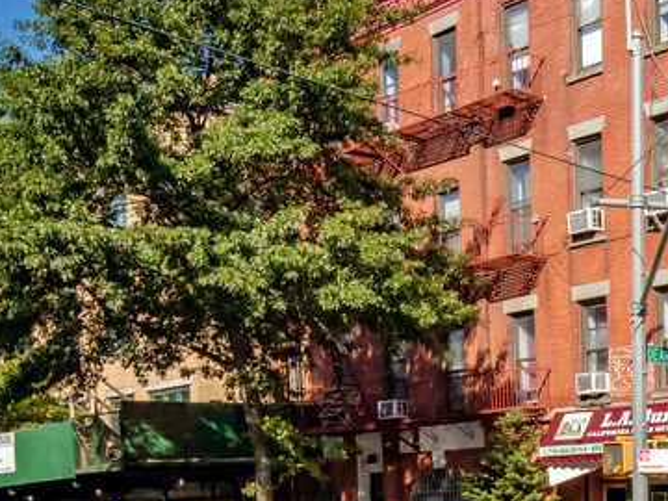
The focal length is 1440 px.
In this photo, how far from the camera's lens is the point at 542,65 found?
29254 mm

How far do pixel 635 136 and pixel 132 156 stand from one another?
8.30 m

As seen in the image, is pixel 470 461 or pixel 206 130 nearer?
pixel 206 130

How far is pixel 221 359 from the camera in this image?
26501 mm

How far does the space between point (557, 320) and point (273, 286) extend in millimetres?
7360

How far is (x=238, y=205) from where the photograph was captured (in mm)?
25336

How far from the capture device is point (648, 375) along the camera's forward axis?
26738mm

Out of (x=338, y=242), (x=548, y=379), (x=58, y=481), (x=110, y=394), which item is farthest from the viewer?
(x=110, y=394)

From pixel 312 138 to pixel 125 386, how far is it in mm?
22324

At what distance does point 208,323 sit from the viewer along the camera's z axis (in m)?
26.0

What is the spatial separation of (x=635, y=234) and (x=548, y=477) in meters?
8.70

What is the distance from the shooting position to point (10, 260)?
23.2 meters

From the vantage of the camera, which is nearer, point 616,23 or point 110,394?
point 616,23

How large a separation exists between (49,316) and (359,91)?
22.7 ft

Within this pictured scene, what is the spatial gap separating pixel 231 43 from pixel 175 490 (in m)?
17.3

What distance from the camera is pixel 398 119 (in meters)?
33.3

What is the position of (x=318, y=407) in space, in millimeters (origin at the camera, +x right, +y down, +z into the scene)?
(-361, 3644, 33762)

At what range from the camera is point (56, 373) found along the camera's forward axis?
27400mm

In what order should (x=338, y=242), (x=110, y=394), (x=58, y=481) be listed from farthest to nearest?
(x=110, y=394) > (x=58, y=481) > (x=338, y=242)

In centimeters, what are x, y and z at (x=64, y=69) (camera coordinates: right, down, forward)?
(-431, -290, 2318)

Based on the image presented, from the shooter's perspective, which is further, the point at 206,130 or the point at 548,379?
the point at 548,379

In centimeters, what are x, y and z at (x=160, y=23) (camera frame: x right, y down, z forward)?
(-287, -377, 2391)

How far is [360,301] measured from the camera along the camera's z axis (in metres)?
23.2
